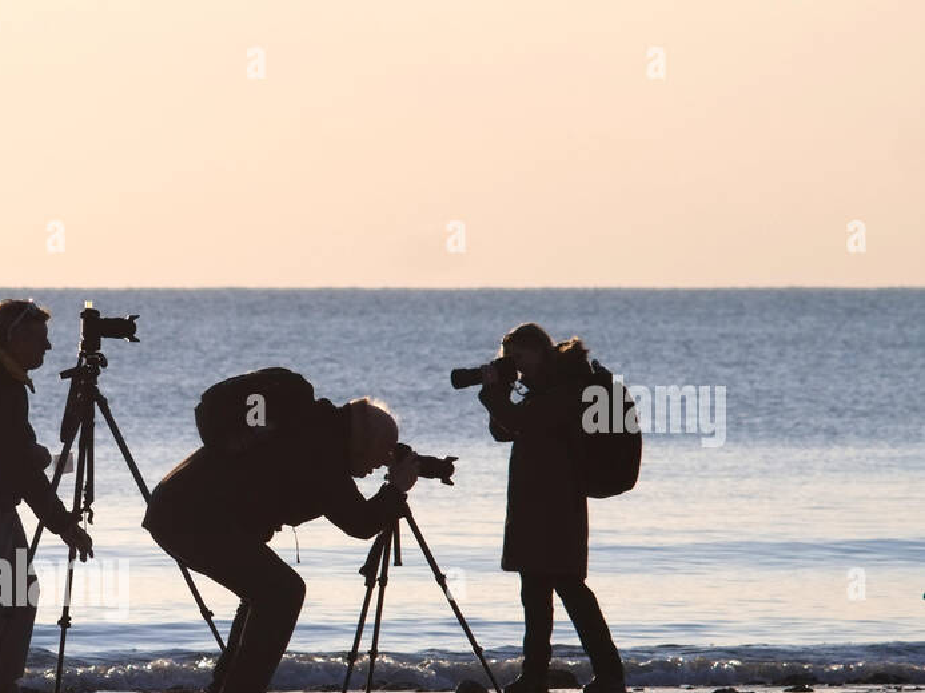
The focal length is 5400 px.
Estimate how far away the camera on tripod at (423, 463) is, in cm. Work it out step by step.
Edge pixels: (389, 466), (454, 483)
Real size ≈ 30.0 cm
Apparent size = √((454 - 389)² + (483 - 466)²) = 67 px
Depth = focal length · real size / apparent size = 5400 · 30.0 / 67 = 2417.9 cm
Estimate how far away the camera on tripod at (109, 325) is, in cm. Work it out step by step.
Edge pixels: (81, 327), (137, 327)
Real size ≈ 26.5 cm
Apparent size = 137 - 81 = 56 px
Depth = focal length · real size / apparent size = 5400 · 26.5 / 56 = 2555.4 cm
